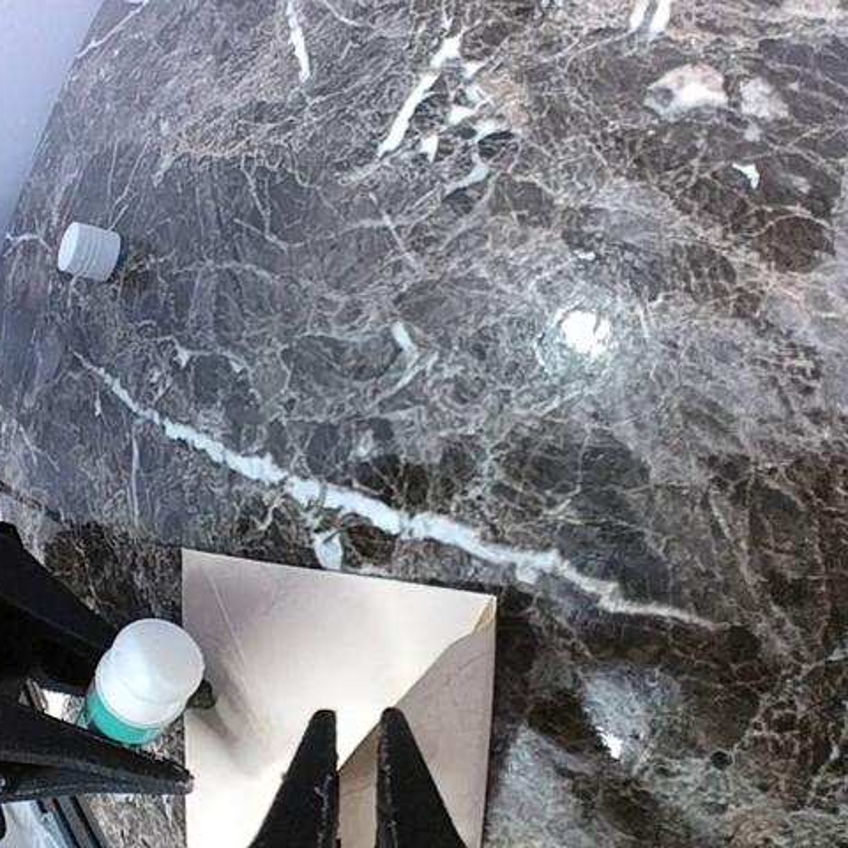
If a scanner read this picture from top to bottom, which of the envelope or the small white cap located at (90, 248) would get scanned first? -> the small white cap
Lowering the maximum range of a depth filter until one of the envelope or the small white cap located at (90, 248) is dropped, which goes first? -> the small white cap
Which half of a non-mirrored copy of this photo contains the small white cap located at (90, 248), right or left? -> left
In image terms, which way, right or left, should the gripper shift to go from the small white cap located at (90, 248) over to the envelope? -> right
